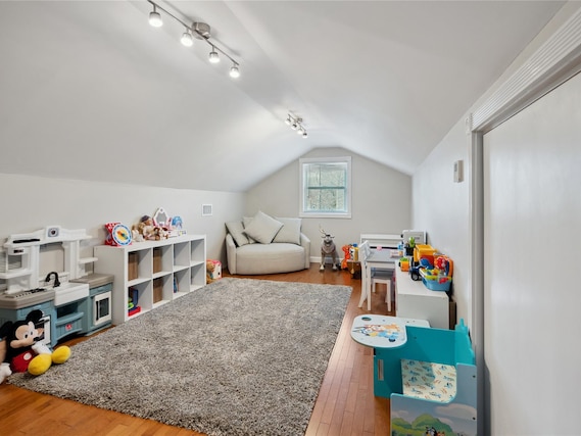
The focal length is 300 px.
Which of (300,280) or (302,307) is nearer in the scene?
(302,307)

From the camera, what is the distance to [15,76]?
5.75 ft

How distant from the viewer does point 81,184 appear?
2907 millimetres

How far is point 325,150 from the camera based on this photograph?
5.84 m

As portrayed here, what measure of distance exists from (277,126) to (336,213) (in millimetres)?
2404

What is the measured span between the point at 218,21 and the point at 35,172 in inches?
78.7

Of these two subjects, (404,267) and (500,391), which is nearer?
(500,391)

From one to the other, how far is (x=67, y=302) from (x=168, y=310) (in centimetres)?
98

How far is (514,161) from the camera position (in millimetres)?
1124

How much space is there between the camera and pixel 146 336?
8.53ft

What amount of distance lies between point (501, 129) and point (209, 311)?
2.97 meters

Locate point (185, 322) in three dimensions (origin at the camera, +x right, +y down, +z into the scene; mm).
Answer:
(-1029, 1022, 2920)

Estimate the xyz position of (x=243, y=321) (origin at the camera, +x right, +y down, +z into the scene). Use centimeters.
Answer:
(-46, 102, 293)

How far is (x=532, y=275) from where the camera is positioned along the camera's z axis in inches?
38.8

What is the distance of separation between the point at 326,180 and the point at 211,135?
9.92 feet

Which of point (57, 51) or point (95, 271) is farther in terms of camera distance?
point (95, 271)

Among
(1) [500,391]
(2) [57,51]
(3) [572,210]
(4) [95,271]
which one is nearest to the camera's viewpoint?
(3) [572,210]

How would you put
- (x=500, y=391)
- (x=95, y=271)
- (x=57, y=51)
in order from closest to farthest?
(x=500, y=391), (x=57, y=51), (x=95, y=271)

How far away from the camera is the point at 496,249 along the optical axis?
4.30 ft

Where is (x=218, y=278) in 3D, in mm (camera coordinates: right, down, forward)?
(-1119, 933, 4601)

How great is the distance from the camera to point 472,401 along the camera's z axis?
1.31 metres

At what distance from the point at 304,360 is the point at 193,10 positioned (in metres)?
2.37

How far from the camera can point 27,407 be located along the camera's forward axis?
5.58 ft
